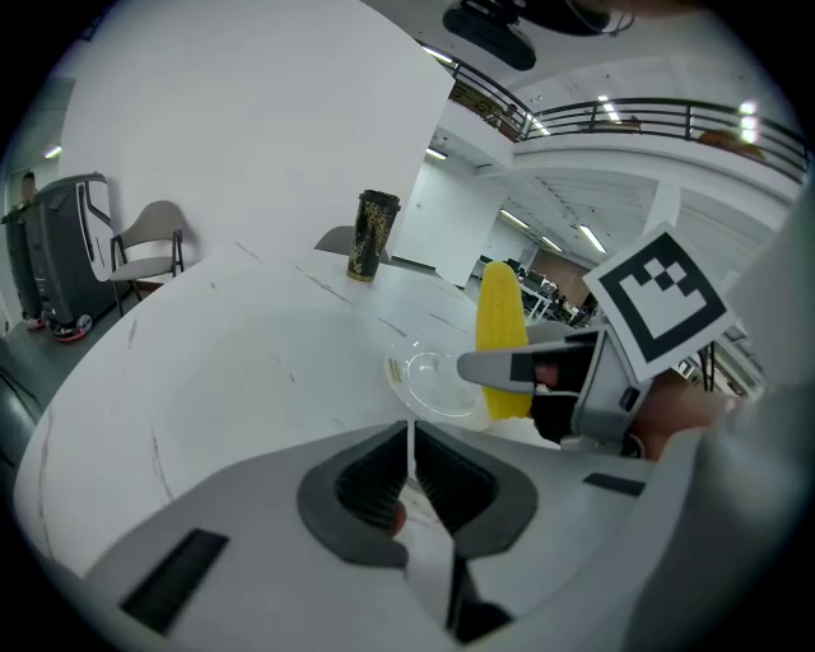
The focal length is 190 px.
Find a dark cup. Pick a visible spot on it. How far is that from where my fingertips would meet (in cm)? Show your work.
Where the fingertips would meet: pixel (420, 415), depth ≈ 11.0 cm
Dark cup: pixel (372, 236), depth ≈ 35.7 cm
Forward = object depth − fingertip depth = 35.7 − 11.0 = 24.7 cm
Right of the fingertips ≈ -7.7 cm
Down from the fingertips ≈ -23.3 cm
Straight-line distance = √(forward² + right² + down²) = √(24.7² + (-7.7)² + (-23.3)²) = 34.8 cm
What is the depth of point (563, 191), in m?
2.490
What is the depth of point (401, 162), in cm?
102.1
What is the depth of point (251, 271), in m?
0.290
